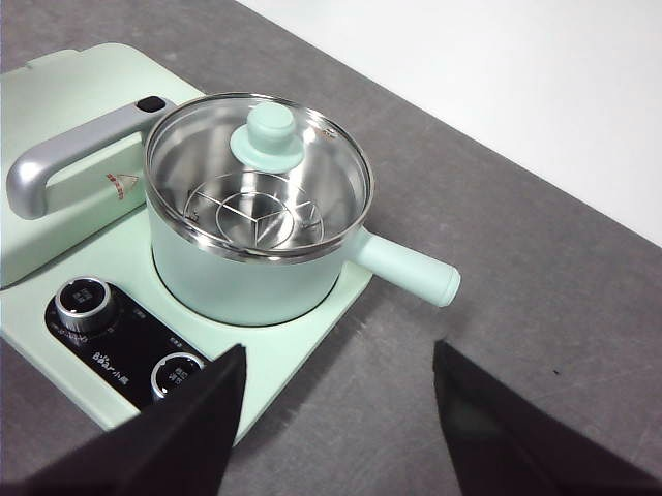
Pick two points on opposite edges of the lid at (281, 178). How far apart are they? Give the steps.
Physical span: about 15.3 cm
Opposite edges: (146, 170), (373, 185)
Apparent span = sqrt((373 - 146)^2 + (185 - 170)^2) = 227 px
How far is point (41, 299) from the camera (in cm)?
31.6
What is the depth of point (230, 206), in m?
0.37
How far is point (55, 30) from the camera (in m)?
0.60
